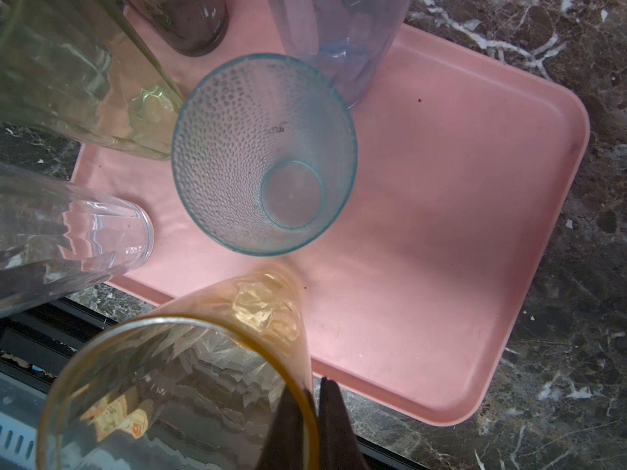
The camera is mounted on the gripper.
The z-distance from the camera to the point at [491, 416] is 22.7 cm.
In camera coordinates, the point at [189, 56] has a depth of 22.8 cm.
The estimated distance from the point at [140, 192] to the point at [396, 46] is 24.6 cm.
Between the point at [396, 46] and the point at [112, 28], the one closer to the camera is the point at [112, 28].
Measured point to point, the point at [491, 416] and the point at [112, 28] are 36.1 cm apart.
